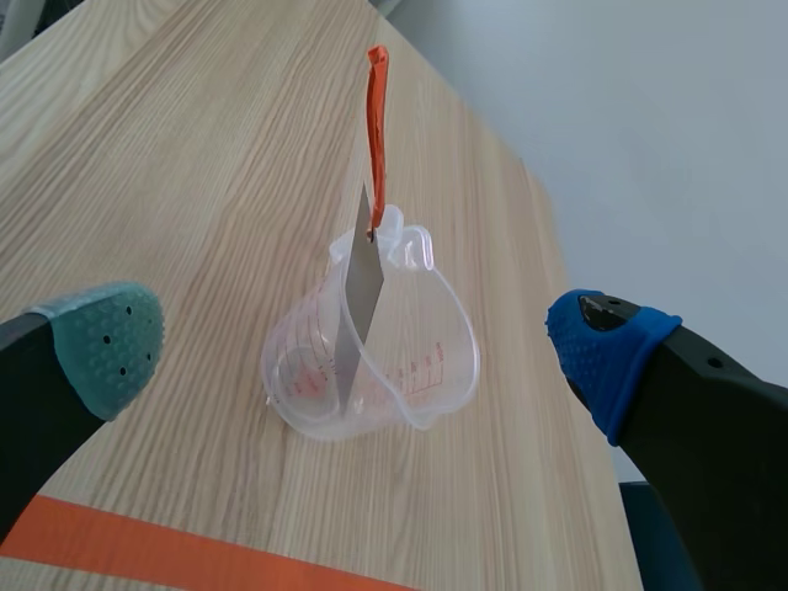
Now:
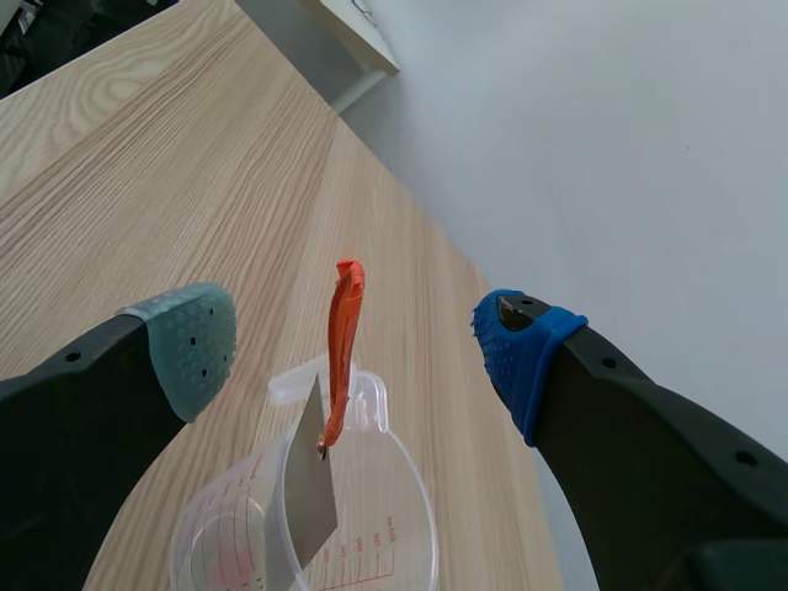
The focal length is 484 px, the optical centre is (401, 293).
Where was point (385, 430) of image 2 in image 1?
[431, 267]
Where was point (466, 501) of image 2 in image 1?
[516, 366]
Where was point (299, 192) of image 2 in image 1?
[346, 86]
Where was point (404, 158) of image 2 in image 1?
[452, 59]
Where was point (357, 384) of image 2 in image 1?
[405, 235]
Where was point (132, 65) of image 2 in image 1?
out of view
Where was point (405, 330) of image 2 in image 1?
[455, 216]
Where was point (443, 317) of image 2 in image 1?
[494, 206]
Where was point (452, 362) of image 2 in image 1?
[503, 248]
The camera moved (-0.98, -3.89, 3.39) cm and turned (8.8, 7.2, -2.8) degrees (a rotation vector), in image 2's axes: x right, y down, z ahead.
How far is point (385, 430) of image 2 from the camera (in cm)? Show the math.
In image 1: (431, 267)
Lens distortion: small
Without the rotation = (431, 267) rotated by (-8.8, -7.2, 2.8) degrees = (369, 342)
Parallax in y = 342 - 430 = -88 px
Pixels from centre = 342 - 293 = 49 px
Depth = (focal length · move down - pixels from centre · move ahead) / parallax = (484 · (-3.89) - 49 · 3.39) / (-88) = (-1882.76 - 166.11) / (-88) = -2048.87 / (-88) = 23.3 cm
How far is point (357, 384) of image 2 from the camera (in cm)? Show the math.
In image 1: (405, 235)
Lens distortion: small
Without the rotation = (405, 235) rotated by (-8.8, -7.2, 2.8) degrees = (345, 308)
Parallax in y = 308 - 384 = -76 px
Pixels from centre = 308 - 293 = 15 px
Depth = (focal length · move down - pixels from centre · move ahead) / parallax = (484 · (-3.89) - 15 · 3.39) / (-76) = (-1882.76 - 50.85) / (-76) = -1933.61 / (-76) = 25.4 cm
